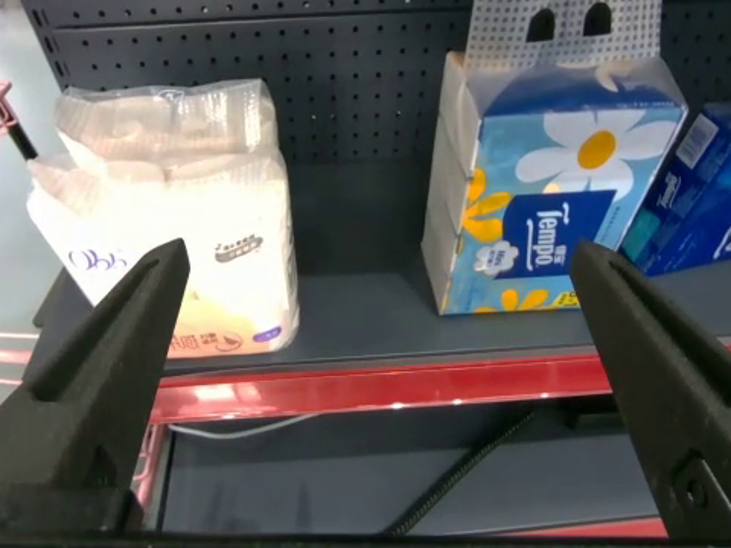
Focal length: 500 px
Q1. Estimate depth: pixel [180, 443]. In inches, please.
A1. 27.1 in

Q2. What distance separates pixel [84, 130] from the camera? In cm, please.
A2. 34.6 cm

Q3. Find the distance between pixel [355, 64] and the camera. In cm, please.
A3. 48.8 cm

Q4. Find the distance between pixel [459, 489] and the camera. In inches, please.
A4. 26.1 in

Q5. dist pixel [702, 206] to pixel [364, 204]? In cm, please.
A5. 28.3 cm

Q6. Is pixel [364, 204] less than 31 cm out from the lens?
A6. no

